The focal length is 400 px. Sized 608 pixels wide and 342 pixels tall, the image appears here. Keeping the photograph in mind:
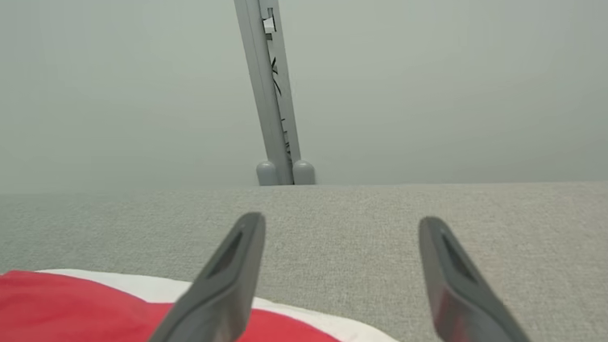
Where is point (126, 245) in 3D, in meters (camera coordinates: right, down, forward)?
(-0.151, 0.063, 0.345)

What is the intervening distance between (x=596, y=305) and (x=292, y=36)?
0.53m

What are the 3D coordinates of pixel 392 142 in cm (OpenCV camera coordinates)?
(14.9, -5.0, 66.1)

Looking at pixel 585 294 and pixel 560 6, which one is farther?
pixel 560 6

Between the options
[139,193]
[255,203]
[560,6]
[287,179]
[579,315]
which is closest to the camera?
[579,315]

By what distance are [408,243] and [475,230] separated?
0.189 ft

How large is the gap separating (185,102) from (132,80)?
0.09 meters

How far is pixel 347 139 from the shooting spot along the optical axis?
26.62 inches

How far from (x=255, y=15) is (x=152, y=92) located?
0.753ft

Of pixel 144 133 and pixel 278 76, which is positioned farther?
pixel 144 133

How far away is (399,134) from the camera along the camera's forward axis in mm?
650

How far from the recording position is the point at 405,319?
228 mm

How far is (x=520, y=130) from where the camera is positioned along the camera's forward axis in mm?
602

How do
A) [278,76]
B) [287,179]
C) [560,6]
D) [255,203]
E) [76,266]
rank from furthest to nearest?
[287,179] > [278,76] > [560,6] > [255,203] > [76,266]

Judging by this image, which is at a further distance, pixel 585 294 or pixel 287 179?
pixel 287 179

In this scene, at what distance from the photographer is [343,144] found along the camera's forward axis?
683 mm

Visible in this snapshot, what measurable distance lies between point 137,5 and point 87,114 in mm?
237

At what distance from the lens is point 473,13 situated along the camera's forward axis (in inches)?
21.25

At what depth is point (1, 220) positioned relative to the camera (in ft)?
1.41

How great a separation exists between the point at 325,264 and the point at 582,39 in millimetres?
509

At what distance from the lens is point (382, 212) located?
34.4 cm

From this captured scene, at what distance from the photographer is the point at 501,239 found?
0.940ft

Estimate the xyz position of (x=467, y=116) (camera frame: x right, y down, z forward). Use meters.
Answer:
(0.259, -0.088, 0.610)
